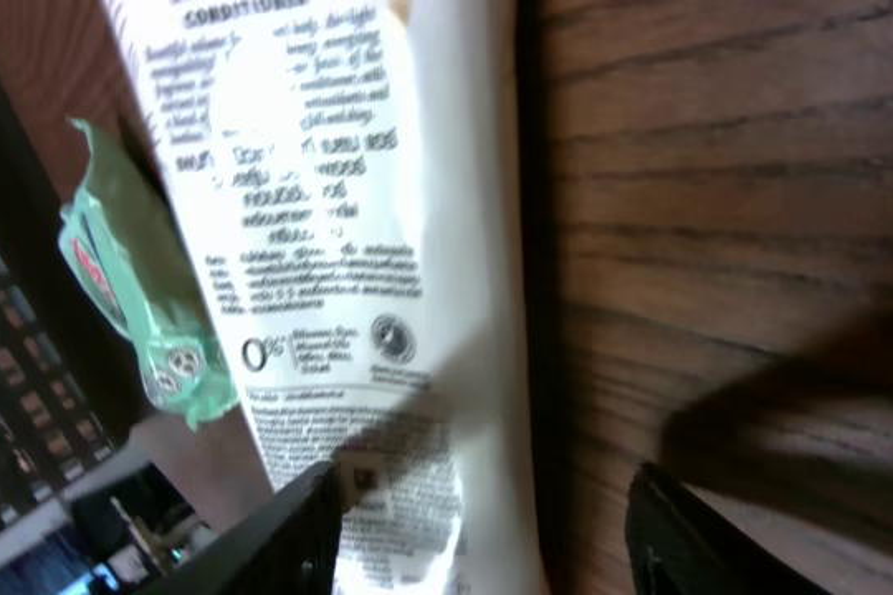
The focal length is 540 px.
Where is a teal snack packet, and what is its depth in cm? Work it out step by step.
Position in the image: (119, 245)
Opposite edges: (84, 177), (217, 417)
Apparent span = √((217 − 84)² + (417 − 177)²) = 274 px
Physical span ≈ 10.7 cm
Depth = focal length × physical span / apparent span = 540 × 10.7 / 274 = 21.1 cm
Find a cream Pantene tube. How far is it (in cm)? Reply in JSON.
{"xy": [329, 104], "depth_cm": 7.6}
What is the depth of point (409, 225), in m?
0.08
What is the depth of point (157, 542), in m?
2.12
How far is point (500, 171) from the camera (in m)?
0.08
